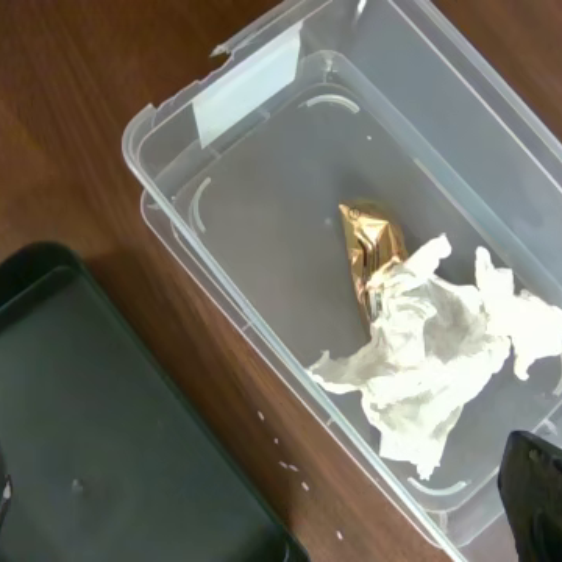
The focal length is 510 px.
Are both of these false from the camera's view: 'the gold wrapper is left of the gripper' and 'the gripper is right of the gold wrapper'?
yes
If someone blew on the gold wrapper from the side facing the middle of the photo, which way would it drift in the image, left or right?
right
